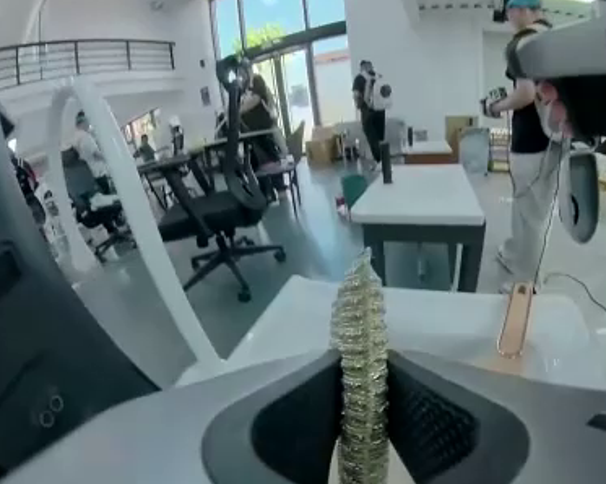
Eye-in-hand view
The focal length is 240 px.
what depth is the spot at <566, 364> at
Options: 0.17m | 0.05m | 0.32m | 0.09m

0.17m

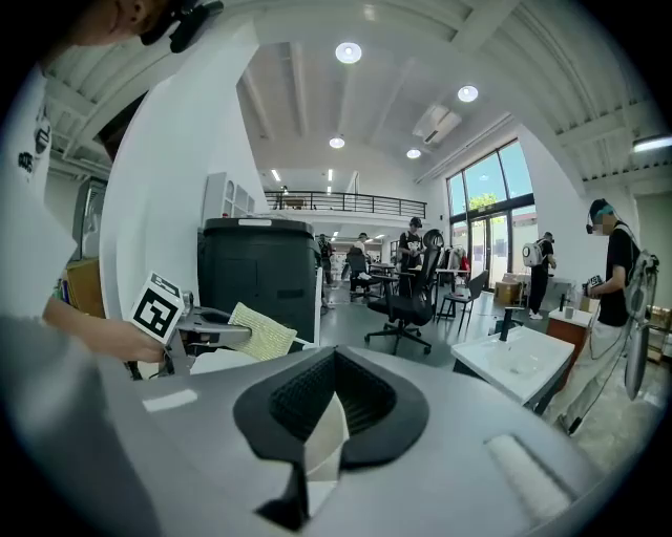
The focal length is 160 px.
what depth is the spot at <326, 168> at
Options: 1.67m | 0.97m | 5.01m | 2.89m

5.01m

